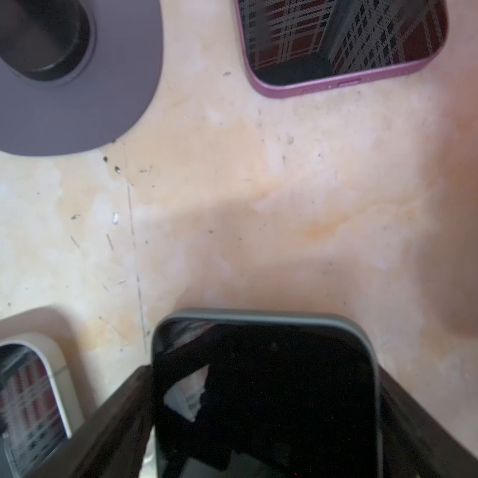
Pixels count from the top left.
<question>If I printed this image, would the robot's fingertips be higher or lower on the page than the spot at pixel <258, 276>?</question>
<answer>Lower</answer>
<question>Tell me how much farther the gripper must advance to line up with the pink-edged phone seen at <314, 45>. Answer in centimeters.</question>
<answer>Around 5.5 centimeters</answer>
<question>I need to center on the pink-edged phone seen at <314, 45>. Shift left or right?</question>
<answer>Right</answer>
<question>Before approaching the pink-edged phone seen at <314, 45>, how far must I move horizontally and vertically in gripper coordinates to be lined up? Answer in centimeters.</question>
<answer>Right: 2.1 centimeters, then up: 10.2 centimeters</answer>
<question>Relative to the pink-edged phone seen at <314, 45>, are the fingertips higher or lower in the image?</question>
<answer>Lower</answer>
